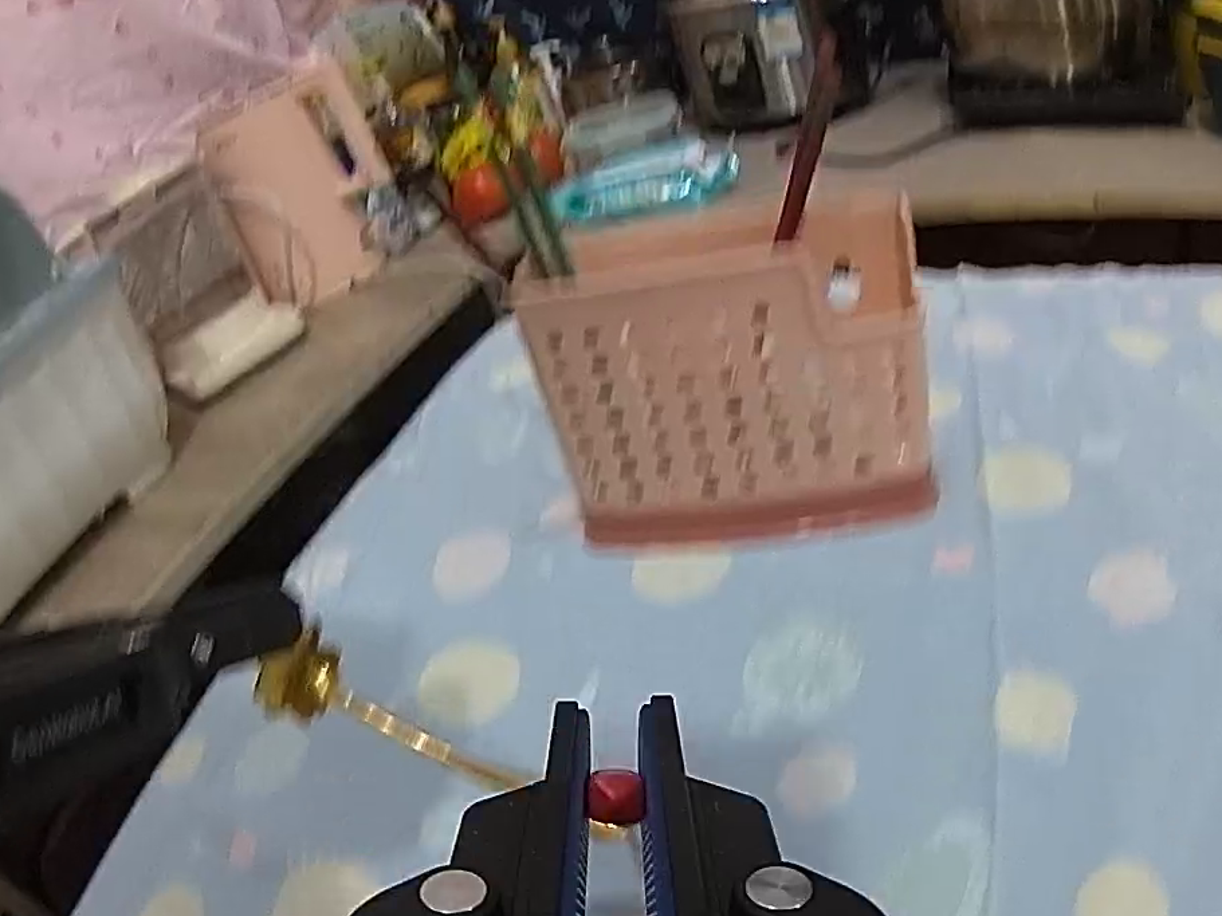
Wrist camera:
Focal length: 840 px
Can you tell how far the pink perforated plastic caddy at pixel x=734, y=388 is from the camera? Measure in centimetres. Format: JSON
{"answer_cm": 37.0}
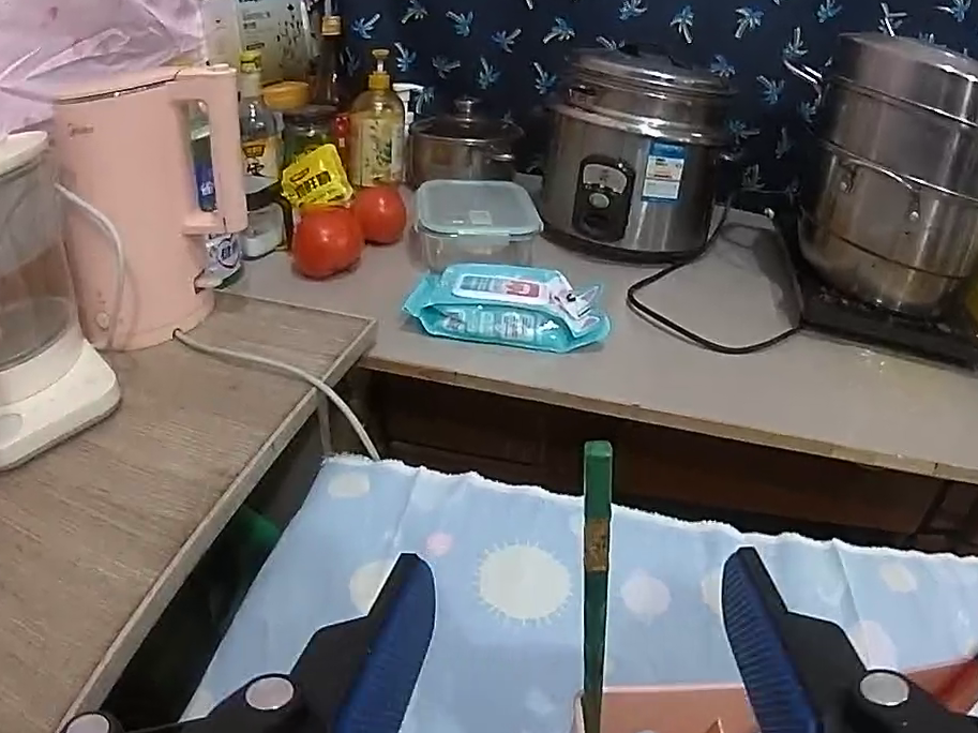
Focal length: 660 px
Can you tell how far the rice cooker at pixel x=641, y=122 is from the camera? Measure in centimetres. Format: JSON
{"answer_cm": 76.1}
